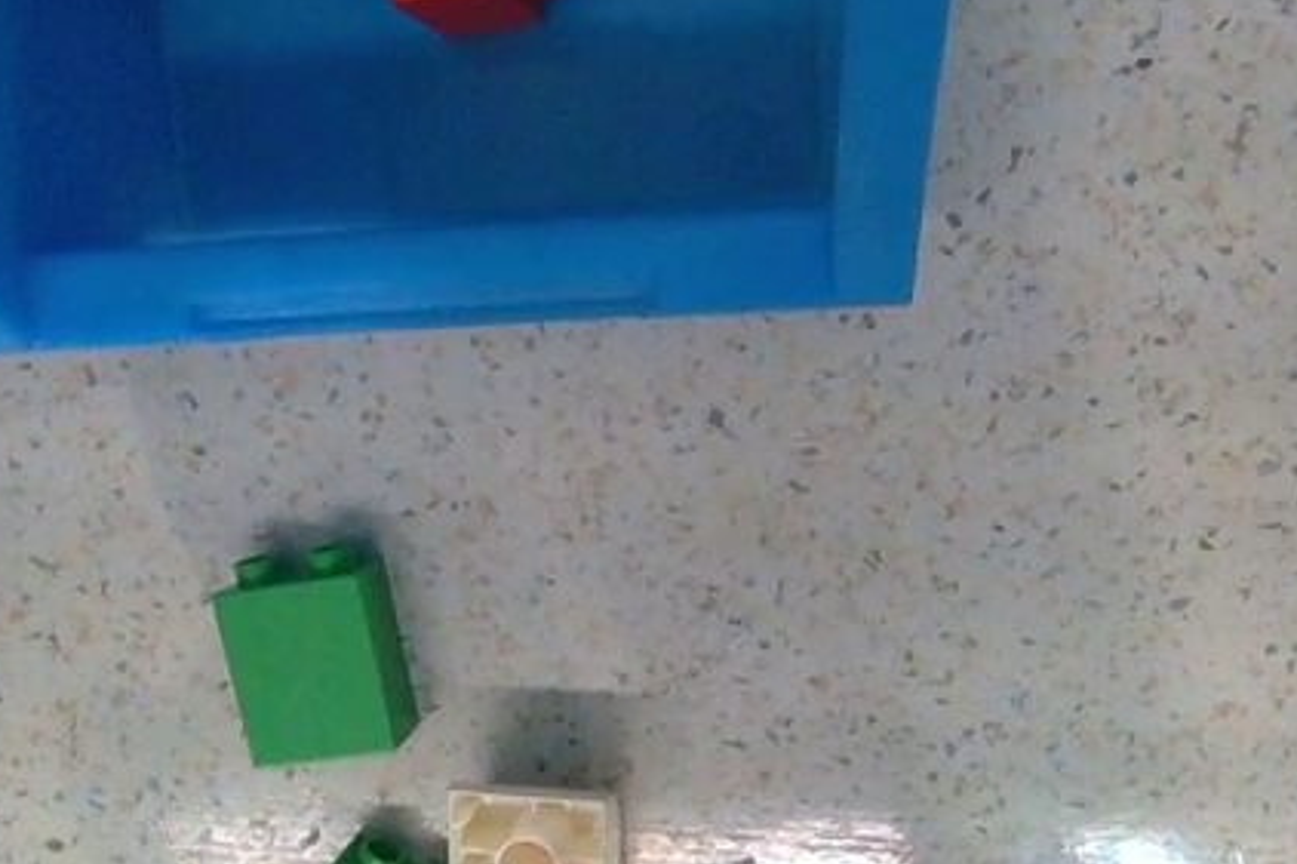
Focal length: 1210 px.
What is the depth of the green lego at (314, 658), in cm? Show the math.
True size ≈ 3.9 cm
Opposite edges: (295, 568), (335, 754)
Apparent size = sqrt((335 - 295)^2 + (754 - 568)^2) = 190 px
Distance from the camera = focal length * true size / apparent size = 1210 * 3.9 / 190 = 24.8 cm
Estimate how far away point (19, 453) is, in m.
0.26
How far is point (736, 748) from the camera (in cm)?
25.3
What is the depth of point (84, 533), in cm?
25.7
